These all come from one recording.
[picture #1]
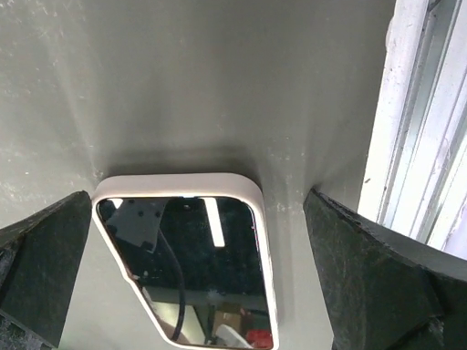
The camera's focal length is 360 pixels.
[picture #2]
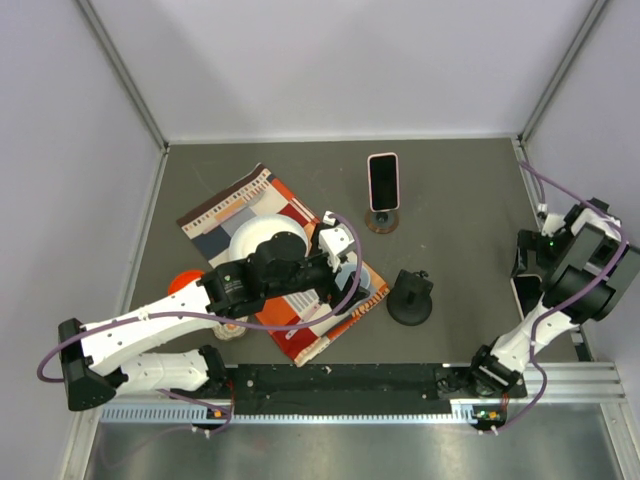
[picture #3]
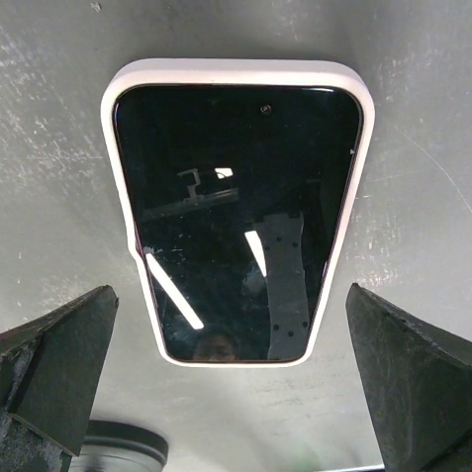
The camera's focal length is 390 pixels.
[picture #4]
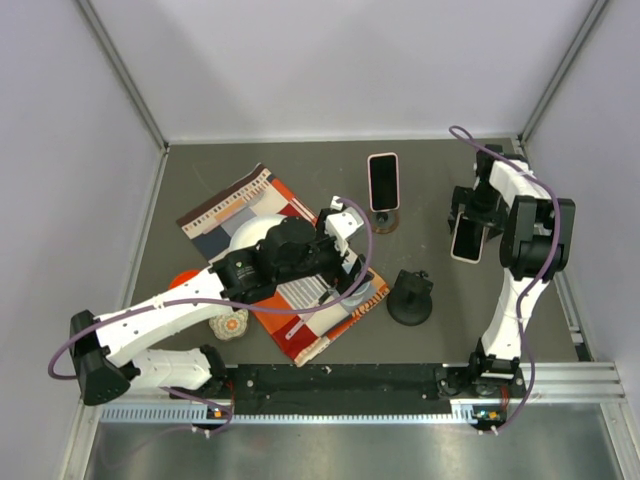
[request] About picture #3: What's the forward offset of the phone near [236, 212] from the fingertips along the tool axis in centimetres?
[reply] 1.0 centimeters.
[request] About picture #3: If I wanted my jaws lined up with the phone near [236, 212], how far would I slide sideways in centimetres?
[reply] 0.2 centimeters right.
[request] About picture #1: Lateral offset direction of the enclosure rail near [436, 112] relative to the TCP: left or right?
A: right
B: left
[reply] A
